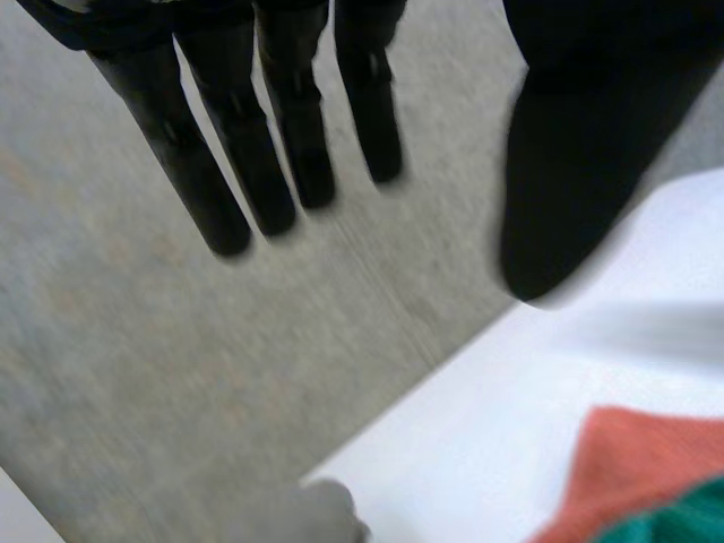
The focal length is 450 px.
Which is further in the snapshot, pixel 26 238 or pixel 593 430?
pixel 26 238

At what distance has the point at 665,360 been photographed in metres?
0.425

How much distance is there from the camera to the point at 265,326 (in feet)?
2.236

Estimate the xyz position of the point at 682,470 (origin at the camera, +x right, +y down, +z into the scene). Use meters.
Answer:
(0.227, 0.139, 0.313)

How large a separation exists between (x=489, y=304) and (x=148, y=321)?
56.8cm

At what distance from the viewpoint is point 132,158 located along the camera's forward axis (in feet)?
2.018

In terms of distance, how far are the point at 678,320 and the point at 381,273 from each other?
1.359ft

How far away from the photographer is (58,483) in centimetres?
59.6

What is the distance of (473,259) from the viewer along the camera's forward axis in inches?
31.60

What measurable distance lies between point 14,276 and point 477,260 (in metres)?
0.702

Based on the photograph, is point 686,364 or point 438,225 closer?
point 686,364

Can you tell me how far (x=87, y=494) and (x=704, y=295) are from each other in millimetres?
813

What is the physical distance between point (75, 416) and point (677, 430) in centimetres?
69.0

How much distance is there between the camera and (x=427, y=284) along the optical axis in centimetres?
77.2

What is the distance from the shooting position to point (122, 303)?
0.616 m

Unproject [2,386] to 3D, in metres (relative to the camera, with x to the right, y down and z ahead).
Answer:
(-0.468, 0.144, 0.571)

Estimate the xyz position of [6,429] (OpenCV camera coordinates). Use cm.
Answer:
(-46.6, 20.1, 57.5)

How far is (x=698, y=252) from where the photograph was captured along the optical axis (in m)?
0.562

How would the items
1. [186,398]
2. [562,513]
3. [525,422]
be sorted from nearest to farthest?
[562,513]
[525,422]
[186,398]

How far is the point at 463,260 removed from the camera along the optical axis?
795 millimetres

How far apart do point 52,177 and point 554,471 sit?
0.681 m

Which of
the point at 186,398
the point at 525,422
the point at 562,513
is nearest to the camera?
the point at 562,513

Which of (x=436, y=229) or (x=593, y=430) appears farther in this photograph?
(x=436, y=229)
